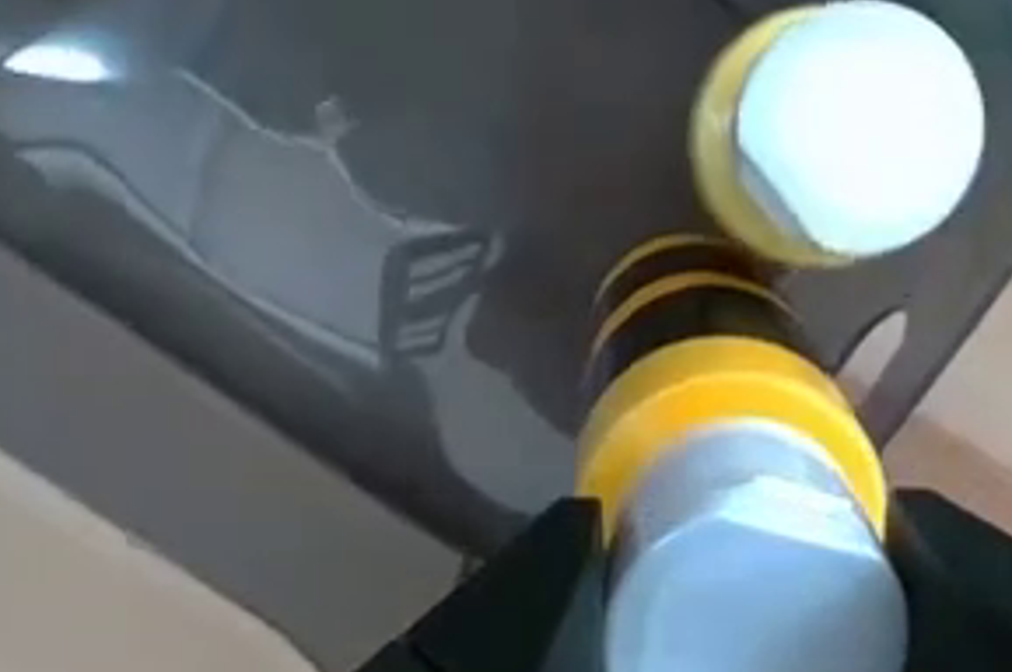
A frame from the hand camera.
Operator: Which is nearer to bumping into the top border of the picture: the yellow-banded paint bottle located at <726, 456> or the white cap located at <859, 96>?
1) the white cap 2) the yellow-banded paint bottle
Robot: 1
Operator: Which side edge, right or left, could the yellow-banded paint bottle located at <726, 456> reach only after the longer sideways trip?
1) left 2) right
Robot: 1
